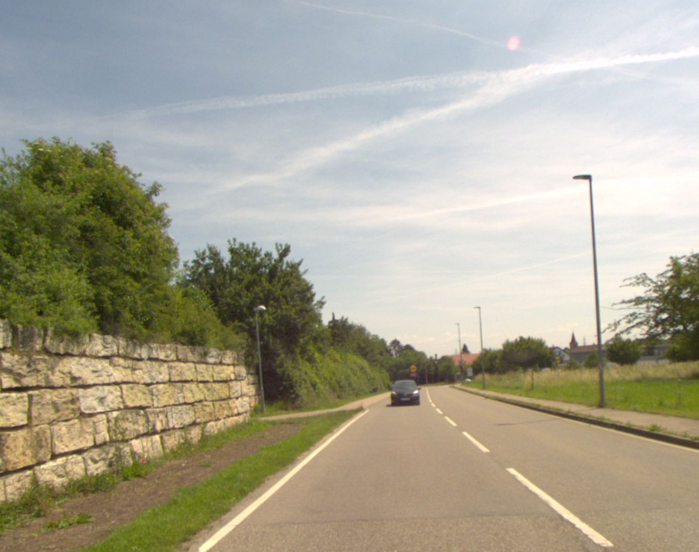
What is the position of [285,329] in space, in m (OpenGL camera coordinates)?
(-3.20, -2.87, -27.20)

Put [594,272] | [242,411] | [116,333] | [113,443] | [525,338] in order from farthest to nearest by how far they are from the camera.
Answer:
[525,338] → [594,272] → [242,411] → [116,333] → [113,443]

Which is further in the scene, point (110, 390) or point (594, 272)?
point (594, 272)

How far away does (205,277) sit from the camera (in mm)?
28995

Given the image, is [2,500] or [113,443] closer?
[2,500]

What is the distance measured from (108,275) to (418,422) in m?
12.2

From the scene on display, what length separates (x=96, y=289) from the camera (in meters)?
10.7

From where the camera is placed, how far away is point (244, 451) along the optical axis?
41.8ft

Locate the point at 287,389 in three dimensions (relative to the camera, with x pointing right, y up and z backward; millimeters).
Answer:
(-3073, -5683, -25988)

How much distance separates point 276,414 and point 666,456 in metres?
18.0

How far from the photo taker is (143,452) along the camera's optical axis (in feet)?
33.6

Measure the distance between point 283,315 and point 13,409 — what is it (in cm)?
1923

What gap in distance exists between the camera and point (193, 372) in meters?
13.6

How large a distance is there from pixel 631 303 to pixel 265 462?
98.1 ft

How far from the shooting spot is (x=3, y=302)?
791 cm

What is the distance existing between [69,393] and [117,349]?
1891 mm

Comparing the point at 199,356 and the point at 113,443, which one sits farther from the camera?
the point at 199,356

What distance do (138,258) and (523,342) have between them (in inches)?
2703

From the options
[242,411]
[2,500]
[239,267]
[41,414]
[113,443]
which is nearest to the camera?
[2,500]

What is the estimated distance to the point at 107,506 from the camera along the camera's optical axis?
24.8 feet

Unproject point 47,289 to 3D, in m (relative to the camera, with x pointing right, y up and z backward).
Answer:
(-4.76, -0.30, -8.85)

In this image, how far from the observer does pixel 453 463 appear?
31.7 ft

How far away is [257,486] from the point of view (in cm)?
794
